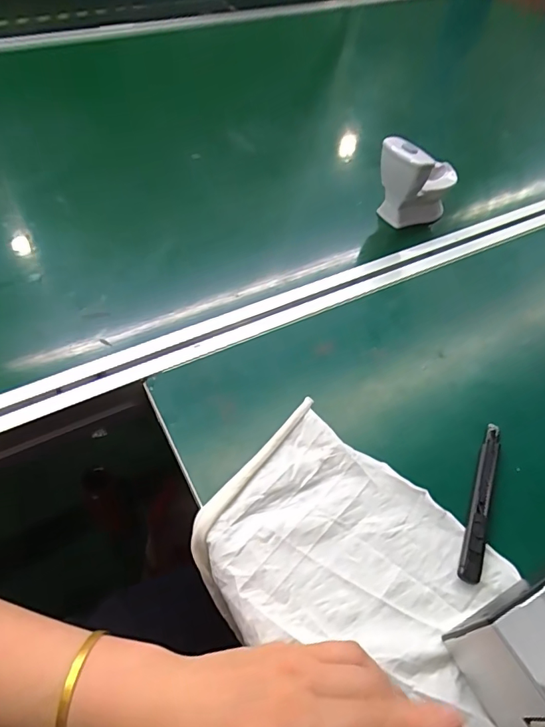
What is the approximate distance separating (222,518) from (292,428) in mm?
94

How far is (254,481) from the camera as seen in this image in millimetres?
366

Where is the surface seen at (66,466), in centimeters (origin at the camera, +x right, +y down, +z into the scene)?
(-37.0, 18.5, 82.9)

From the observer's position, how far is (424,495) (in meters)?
0.365

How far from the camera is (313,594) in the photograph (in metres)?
0.322

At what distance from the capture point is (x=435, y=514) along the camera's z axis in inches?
14.19

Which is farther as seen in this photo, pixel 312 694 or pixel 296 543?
pixel 296 543

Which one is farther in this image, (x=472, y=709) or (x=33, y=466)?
(x=33, y=466)

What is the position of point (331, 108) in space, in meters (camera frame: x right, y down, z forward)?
(0.163, -0.698, 1.267)

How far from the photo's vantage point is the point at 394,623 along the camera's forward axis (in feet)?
1.033

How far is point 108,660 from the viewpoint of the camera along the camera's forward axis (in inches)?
10.35

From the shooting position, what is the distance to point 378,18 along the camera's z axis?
1228 millimetres

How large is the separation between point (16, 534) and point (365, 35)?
1.436 m

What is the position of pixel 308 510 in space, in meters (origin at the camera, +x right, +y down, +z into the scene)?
(0.028, 0.114, 0.357)

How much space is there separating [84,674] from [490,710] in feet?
0.795

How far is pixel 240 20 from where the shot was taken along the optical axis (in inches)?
41.75

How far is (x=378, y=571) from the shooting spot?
33.4cm

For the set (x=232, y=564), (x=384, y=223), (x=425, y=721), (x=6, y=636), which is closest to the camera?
(x=425, y=721)

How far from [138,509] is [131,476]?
0.072m

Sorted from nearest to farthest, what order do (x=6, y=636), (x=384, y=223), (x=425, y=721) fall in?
1. (x=425, y=721)
2. (x=6, y=636)
3. (x=384, y=223)

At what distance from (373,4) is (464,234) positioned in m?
0.968

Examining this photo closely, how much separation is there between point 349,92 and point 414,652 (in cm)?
144.2

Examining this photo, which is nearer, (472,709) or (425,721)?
(425,721)
